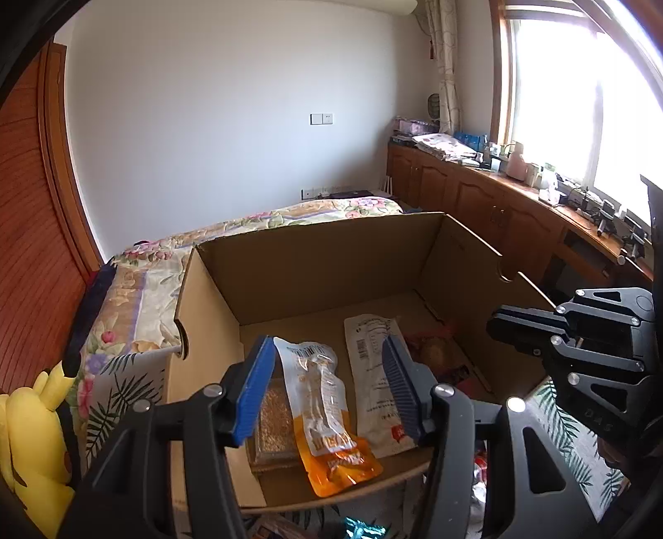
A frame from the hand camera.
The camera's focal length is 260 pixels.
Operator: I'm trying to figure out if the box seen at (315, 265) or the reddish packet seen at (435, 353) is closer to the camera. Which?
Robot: the reddish packet
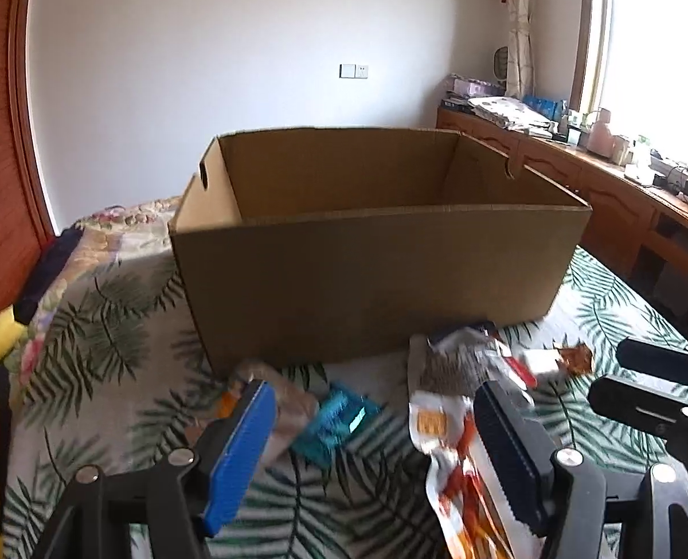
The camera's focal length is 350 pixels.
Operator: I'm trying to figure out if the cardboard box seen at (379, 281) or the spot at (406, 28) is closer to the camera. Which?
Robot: the cardboard box seen at (379, 281)
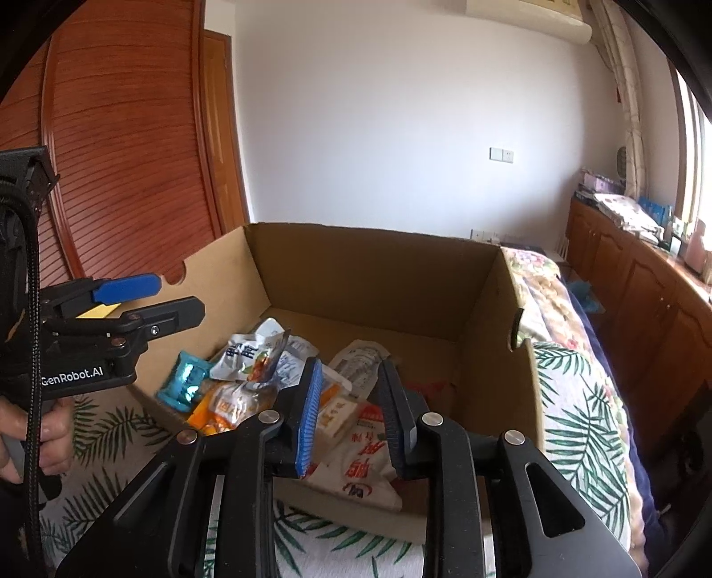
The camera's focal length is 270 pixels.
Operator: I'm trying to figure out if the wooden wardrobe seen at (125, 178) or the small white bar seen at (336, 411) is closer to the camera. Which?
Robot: the small white bar
